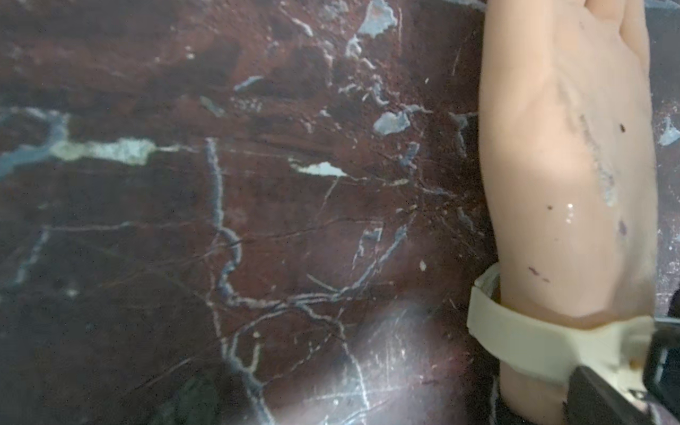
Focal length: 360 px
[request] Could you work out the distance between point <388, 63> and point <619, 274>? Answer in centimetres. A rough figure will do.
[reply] 9 centimetres
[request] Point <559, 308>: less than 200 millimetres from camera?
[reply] yes
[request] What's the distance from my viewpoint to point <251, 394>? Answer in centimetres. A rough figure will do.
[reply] 11 centimetres
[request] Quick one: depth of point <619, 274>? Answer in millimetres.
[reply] 90 millimetres
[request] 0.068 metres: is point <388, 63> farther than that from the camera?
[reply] yes
